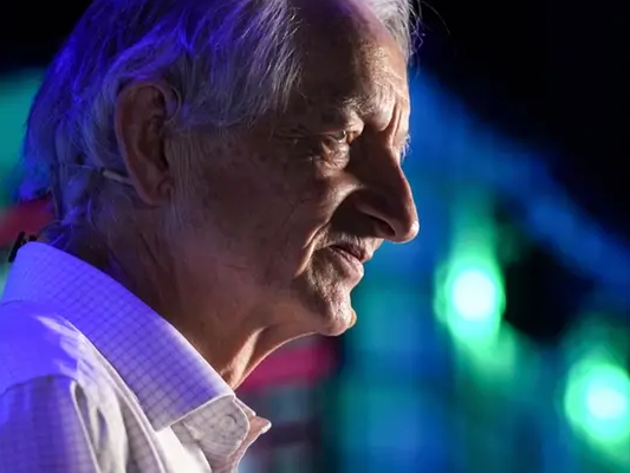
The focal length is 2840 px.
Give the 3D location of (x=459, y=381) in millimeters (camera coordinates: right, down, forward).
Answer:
(401, 403, 7917)

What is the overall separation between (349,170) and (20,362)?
542 millimetres

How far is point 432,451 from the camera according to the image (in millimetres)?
7871

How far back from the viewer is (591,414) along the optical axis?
8.11m

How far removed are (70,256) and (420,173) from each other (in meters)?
6.15

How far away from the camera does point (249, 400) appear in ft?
26.1

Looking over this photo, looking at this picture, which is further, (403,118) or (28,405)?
(403,118)

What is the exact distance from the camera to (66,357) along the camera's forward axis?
4.99 feet

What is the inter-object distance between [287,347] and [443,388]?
18.8 inches

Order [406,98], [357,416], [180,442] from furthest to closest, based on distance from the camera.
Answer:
[357,416] > [406,98] > [180,442]

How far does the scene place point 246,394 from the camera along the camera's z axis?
794 centimetres

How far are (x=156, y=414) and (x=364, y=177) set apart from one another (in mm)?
386

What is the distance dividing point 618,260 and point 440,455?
75 cm

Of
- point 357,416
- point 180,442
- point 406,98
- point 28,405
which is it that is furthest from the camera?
point 357,416

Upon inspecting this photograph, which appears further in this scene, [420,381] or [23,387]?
[420,381]

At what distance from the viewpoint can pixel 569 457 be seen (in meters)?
7.97

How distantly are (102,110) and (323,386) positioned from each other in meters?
5.94

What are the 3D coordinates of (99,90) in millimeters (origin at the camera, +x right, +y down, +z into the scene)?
(-147, -100, 1937)

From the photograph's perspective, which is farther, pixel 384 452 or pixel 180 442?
pixel 384 452

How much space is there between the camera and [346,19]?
1952mm

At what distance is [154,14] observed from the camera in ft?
6.28

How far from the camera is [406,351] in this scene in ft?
25.8

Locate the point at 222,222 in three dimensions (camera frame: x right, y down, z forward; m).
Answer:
(-0.06, -0.01, 1.90)
